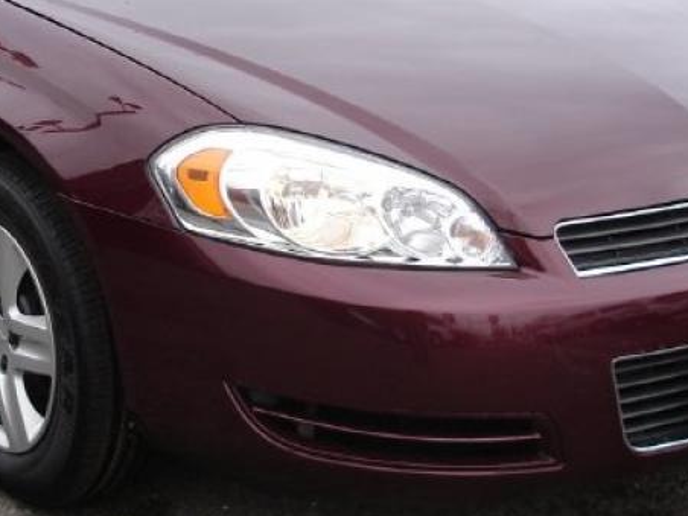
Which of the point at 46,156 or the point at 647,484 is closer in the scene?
the point at 46,156

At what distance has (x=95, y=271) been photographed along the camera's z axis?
2.94 m

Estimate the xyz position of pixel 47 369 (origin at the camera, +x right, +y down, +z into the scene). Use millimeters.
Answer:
(-564, 213, 3123)

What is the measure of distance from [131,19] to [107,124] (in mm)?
336

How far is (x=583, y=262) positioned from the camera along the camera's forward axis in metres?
2.82

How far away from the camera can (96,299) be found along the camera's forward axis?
2956 millimetres

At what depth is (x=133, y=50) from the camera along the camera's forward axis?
304 centimetres

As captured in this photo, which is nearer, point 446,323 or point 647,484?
point 446,323

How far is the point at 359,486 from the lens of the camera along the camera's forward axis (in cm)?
285

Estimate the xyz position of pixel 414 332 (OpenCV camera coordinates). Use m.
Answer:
(0.11, 0.12, 2.70)

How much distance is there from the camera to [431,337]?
270 centimetres

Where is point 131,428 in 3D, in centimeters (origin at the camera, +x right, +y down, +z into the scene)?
(-40, 32, 307)

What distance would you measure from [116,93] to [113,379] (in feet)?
1.71

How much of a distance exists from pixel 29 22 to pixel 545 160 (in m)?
1.04

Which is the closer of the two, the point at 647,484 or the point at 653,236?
the point at 653,236

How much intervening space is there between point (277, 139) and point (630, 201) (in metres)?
0.61

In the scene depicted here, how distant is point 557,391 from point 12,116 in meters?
1.12

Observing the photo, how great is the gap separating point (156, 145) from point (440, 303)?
576 millimetres

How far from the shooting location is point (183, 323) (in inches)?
111

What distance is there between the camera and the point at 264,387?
2.79 metres

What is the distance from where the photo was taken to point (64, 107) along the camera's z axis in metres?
3.00
